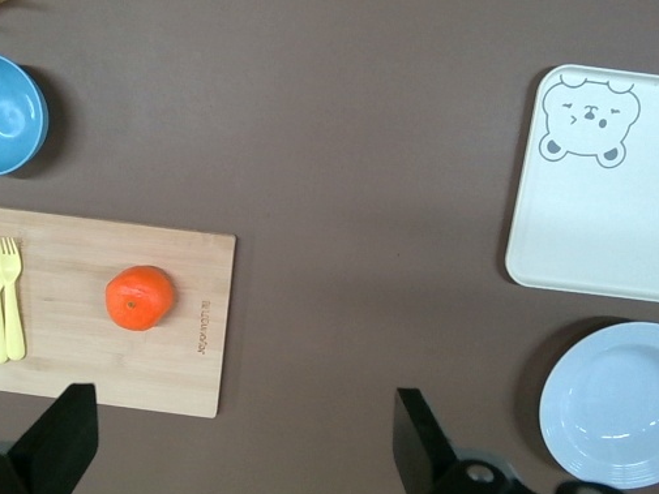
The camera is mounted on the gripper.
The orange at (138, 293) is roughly 3 in across.
